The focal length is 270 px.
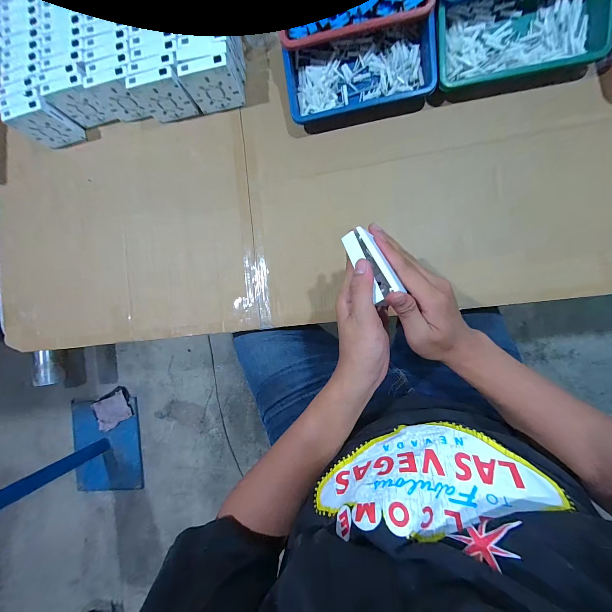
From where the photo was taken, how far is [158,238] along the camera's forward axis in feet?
1.780

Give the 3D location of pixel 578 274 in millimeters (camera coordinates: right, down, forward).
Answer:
(430, -50, 424)

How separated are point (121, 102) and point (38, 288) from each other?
1.356 feet

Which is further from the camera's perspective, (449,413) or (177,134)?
(177,134)

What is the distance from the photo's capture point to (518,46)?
41.7cm

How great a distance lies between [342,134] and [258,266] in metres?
0.294

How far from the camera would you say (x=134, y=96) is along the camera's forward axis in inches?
19.12

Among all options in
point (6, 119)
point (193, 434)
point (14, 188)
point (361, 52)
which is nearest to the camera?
point (361, 52)

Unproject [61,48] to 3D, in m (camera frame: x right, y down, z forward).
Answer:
(-0.442, -0.467, 0.486)

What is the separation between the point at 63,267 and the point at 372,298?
646mm

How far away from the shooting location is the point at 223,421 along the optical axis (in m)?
1.246

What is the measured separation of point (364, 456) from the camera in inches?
11.55

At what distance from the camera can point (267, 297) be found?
49.8cm

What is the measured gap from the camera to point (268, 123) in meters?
0.509

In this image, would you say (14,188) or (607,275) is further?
(14,188)

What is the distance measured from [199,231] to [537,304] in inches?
48.16

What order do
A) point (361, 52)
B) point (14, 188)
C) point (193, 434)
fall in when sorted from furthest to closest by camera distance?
1. point (193, 434)
2. point (14, 188)
3. point (361, 52)

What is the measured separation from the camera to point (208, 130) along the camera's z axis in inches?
20.97

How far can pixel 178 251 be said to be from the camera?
0.536 metres

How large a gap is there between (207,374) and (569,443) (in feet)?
4.111

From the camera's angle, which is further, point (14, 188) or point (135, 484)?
point (135, 484)

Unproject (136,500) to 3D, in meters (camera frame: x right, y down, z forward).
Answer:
(-0.838, 0.963, 1.330)

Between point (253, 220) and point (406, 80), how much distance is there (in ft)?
1.150
